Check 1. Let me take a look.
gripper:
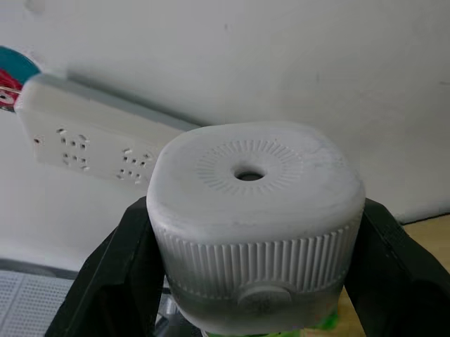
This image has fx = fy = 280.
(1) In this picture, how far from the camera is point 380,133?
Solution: around 175 millimetres
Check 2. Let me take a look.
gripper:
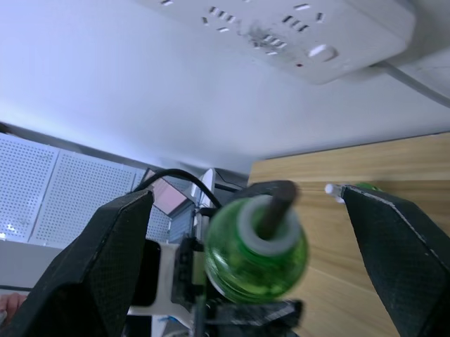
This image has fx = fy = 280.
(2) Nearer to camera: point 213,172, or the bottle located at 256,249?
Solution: the bottle located at 256,249
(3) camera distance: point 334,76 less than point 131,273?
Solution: no
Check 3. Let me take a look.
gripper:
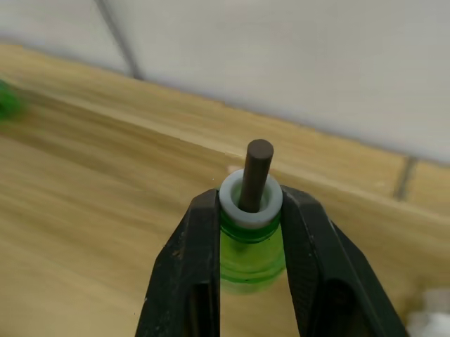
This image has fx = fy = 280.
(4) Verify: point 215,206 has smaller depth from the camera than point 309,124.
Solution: yes
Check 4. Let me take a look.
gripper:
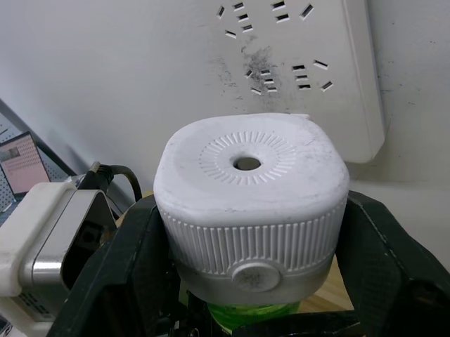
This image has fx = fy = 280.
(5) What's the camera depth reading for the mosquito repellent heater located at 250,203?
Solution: around 67 millimetres
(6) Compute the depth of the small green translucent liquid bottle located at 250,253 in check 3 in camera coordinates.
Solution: around 93 millimetres
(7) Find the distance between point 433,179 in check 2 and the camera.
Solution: around 290 millimetres
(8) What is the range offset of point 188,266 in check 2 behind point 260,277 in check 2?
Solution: around 89 millimetres
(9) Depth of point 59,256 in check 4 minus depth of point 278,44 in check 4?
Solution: around -60 millimetres
